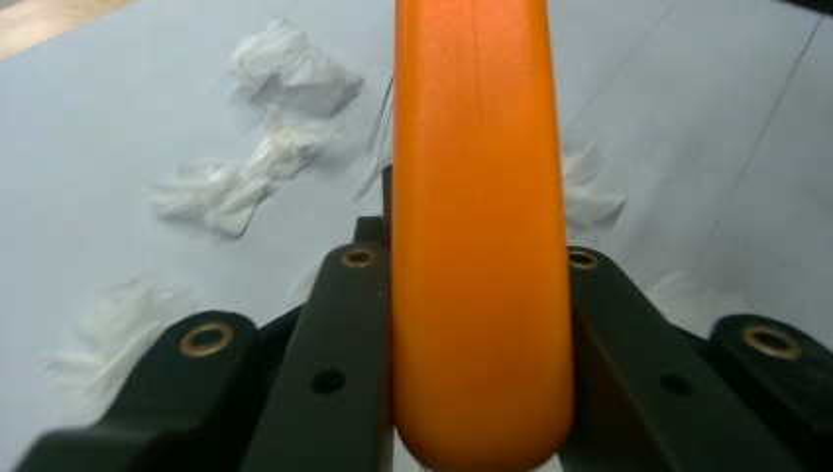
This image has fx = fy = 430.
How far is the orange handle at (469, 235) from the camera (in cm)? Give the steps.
Actual size ≈ 2.8 cm
Edges: (393, 235), (564, 235)
Size in pixels = 564 − 393 = 171 px
Distance from the camera = focal length × actual size ÷ size in pixels = 430 × 2.8 ÷ 171 = 7.0 cm
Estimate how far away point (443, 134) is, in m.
0.070
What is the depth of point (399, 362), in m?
0.066
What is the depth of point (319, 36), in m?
0.287
